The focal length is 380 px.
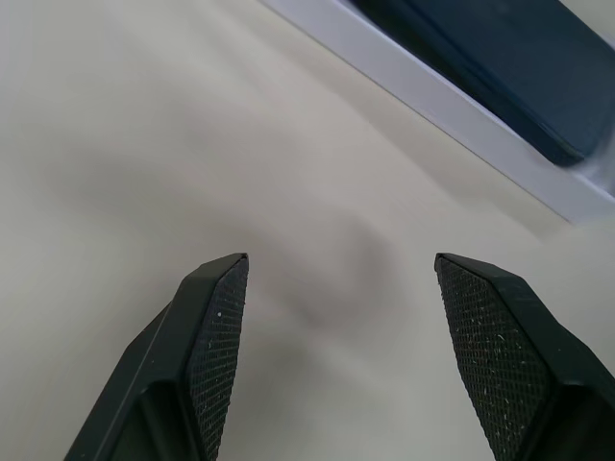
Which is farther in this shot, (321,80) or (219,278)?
(321,80)

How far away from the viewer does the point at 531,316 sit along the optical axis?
6.6 cm

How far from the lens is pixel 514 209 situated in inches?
6.55

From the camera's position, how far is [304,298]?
4.71 inches

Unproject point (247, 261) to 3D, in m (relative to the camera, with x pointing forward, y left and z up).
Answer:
(0.092, 0.014, -0.007)

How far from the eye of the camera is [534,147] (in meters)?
0.151

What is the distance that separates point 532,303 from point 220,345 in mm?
59

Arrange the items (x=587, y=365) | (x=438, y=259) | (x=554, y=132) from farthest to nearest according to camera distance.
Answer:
1. (x=554, y=132)
2. (x=438, y=259)
3. (x=587, y=365)

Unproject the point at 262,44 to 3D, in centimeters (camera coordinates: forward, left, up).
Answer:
(14.7, 1.7, 7.3)

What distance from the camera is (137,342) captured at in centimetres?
6.3

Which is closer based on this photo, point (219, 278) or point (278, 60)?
point (219, 278)

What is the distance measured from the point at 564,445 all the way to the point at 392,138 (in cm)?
12.1

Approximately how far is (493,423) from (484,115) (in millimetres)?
120

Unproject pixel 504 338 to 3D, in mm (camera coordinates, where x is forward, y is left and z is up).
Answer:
(68, -36, -19)

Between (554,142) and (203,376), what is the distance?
5.97 inches

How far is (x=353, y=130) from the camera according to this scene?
0.495ft

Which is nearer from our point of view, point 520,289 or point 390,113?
point 520,289

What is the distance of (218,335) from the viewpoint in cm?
7.4

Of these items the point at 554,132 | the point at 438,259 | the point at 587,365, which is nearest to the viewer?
the point at 587,365

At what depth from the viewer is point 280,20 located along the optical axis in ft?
0.499

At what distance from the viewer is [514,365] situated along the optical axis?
0.065 metres

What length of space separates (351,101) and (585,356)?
123 mm

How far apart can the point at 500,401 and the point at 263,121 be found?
0.372 feet
